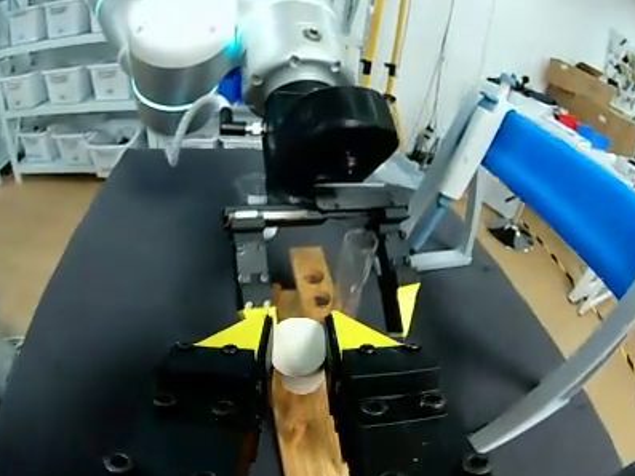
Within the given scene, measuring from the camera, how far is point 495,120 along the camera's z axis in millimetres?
290

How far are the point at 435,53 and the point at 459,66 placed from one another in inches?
10.78

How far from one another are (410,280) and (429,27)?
2.550m

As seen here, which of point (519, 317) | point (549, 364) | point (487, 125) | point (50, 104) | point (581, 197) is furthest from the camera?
point (50, 104)

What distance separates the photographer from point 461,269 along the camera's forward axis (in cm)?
50.5

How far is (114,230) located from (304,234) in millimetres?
308

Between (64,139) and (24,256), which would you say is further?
(64,139)

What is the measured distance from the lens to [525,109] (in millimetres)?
1777

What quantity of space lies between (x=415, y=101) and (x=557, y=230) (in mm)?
2515

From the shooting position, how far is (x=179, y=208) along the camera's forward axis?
53.9cm

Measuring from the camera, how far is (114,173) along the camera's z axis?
23.48 inches

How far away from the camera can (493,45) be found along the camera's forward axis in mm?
2239

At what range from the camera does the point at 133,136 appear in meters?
1.796

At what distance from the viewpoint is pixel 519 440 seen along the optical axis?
0.906 feet

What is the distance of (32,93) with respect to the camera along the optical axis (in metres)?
1.368

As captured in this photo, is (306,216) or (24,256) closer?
(306,216)

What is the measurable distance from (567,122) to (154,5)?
2.255 m

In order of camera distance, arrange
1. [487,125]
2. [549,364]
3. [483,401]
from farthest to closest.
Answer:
[549,364] > [483,401] > [487,125]

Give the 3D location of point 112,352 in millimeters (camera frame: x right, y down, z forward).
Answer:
(-224, 136, 313)

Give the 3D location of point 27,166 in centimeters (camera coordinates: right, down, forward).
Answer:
(-200.9, -41.5, 166.6)

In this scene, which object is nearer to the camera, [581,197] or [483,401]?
[581,197]

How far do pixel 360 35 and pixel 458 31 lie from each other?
916mm

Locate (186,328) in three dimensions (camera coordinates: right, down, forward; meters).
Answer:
(-0.149, 0.108, 0.362)
